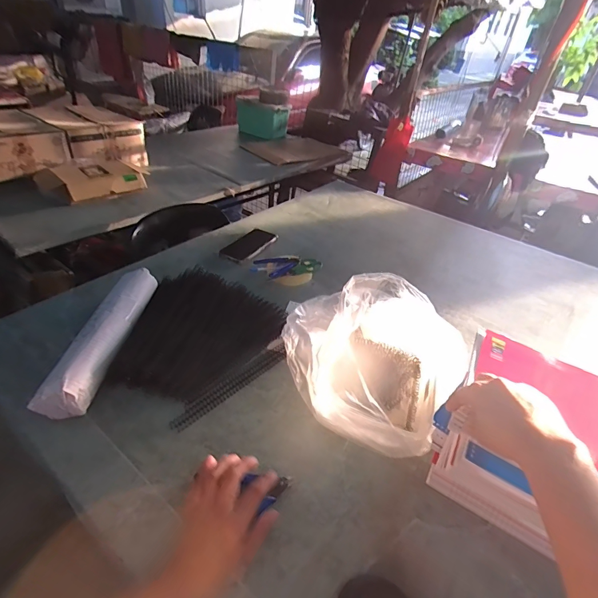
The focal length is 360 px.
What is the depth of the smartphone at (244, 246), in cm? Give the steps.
Opposite edges: (219, 254), (277, 236)
Real span across the line of sight: about 16.0 cm
Span in pixels = sqrt((277 - 219)^2 + (254 - 236)^2) = 61 px
Depth = focal length * real span / span in pixels = 360 * 16.0 / 61 = 94.4 cm
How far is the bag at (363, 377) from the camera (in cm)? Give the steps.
Opposite edges: (286, 363), (468, 363)
Real span across the line of sight: about 30.2 cm
Span in pixels = 468 - 286 = 182 px
Depth = focal length * real span / span in pixels = 360 * 30.2 / 182 = 59.7 cm
